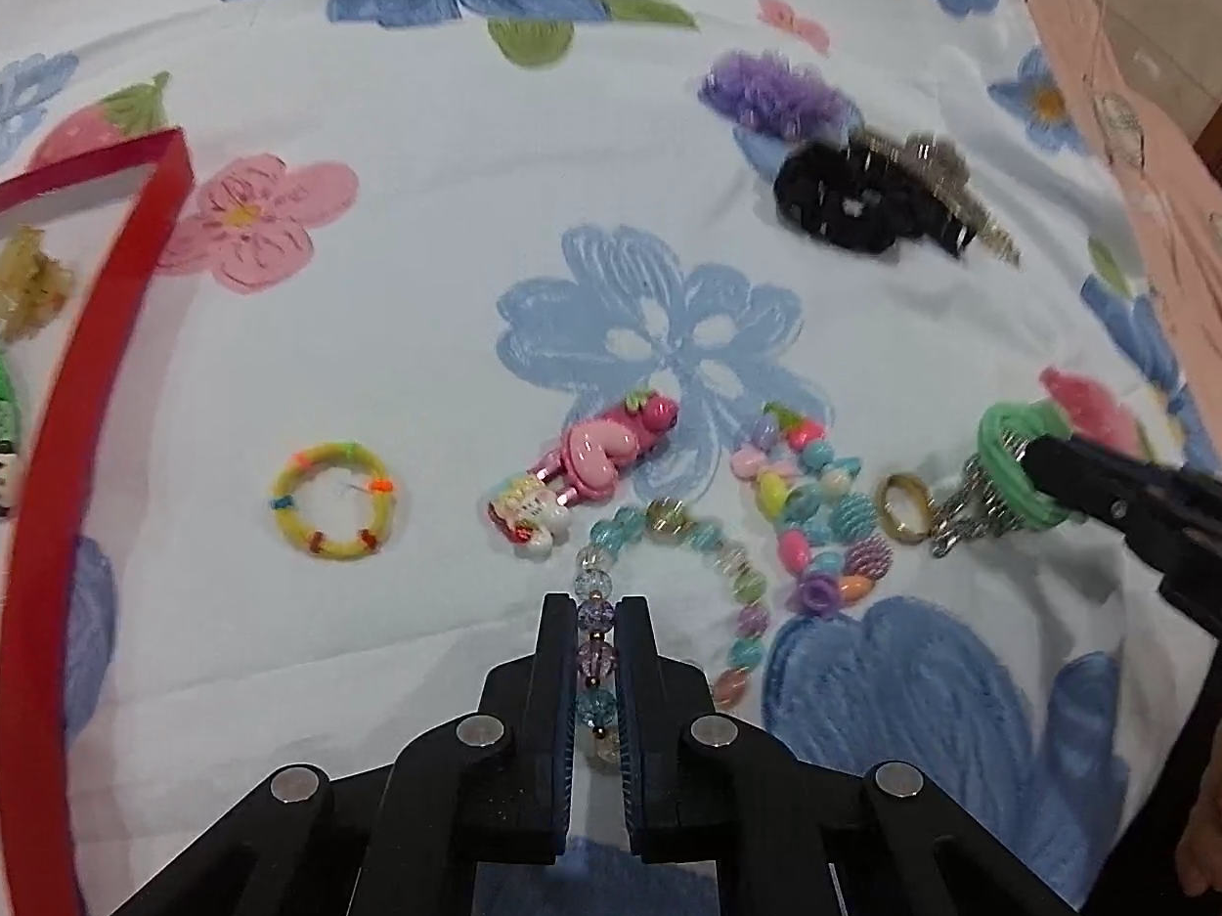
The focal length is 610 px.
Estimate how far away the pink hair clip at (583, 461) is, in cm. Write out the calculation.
Actual size ≈ 2.1 cm
Opposite edges: (561, 435), (612, 495)
Size in the image = √((612 − 561)² + (495 − 435)²) = 79 px
Distance = focal length × actual size ÷ size in the image = 610 × 2.1 ÷ 79 = 16.2 cm
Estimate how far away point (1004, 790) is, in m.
0.12
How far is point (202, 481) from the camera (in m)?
0.14
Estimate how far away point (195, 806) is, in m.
0.10
